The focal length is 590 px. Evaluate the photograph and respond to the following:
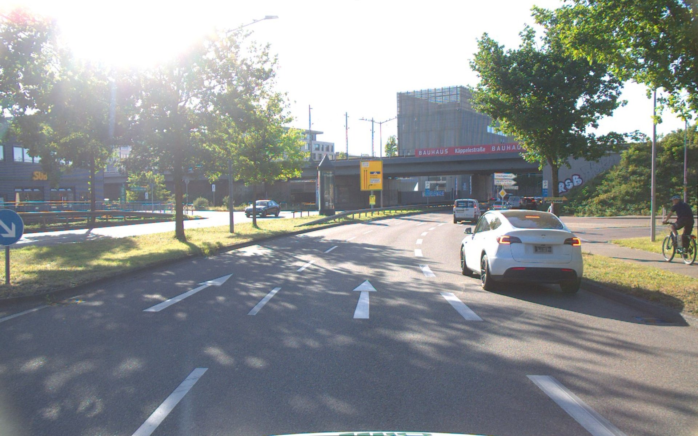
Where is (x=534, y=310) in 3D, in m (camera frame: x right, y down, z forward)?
(2.90, 1.48, 9.50)

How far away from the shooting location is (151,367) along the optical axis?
19.1ft

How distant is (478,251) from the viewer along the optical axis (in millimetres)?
13275

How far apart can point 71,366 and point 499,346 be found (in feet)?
15.5

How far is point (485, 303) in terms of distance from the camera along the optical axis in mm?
10340

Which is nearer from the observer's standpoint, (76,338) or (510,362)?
(510,362)

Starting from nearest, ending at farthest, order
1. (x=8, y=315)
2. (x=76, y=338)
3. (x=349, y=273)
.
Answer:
1. (x=76, y=338)
2. (x=8, y=315)
3. (x=349, y=273)

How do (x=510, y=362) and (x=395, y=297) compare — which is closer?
(x=510, y=362)

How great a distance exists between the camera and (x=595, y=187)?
5948 centimetres

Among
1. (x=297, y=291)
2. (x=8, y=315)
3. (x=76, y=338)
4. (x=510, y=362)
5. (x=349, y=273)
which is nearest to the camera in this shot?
(x=510, y=362)

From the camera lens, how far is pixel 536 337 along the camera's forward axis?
299 inches

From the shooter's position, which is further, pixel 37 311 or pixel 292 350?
pixel 37 311

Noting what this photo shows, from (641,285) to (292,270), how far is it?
315 inches

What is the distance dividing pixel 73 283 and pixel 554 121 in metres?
14.9

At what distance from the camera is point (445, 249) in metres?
23.7

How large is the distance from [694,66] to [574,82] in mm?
9027

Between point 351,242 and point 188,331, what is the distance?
18.5 m

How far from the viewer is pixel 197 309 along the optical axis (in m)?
9.22

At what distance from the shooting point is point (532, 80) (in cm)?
1888

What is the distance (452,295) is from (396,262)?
700 centimetres

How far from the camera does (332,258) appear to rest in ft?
61.7

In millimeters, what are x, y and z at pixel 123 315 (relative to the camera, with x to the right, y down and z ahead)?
(-3369, 1408, 8541)

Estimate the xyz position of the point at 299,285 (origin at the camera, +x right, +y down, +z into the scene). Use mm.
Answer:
(-1158, 1407, 12246)
